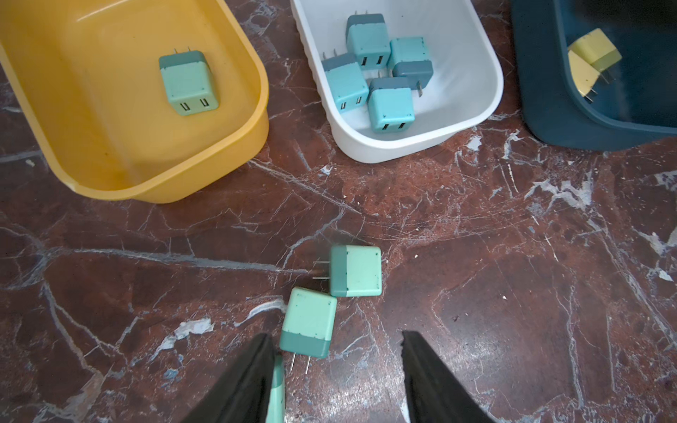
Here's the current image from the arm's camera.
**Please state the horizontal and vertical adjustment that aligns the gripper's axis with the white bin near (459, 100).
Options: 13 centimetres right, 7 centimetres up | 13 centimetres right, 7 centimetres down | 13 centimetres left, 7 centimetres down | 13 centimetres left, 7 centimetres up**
13 centimetres right, 7 centimetres up

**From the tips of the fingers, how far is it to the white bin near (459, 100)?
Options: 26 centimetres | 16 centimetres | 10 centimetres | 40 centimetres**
26 centimetres

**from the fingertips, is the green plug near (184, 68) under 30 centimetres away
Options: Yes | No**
Yes

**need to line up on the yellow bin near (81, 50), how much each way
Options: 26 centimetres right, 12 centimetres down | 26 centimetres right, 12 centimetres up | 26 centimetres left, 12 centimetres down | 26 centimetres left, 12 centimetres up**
26 centimetres left, 12 centimetres up

